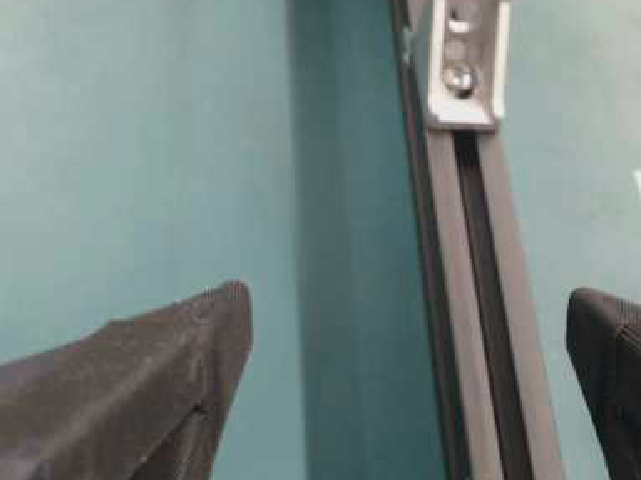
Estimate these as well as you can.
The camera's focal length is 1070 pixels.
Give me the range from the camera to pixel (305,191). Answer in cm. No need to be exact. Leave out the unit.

28

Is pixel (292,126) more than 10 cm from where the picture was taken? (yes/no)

Yes

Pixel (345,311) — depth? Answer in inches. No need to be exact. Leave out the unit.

10

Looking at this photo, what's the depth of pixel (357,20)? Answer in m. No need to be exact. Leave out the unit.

0.32

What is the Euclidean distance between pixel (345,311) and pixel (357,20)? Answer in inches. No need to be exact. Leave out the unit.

4

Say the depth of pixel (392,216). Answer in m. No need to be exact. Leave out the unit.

0.28

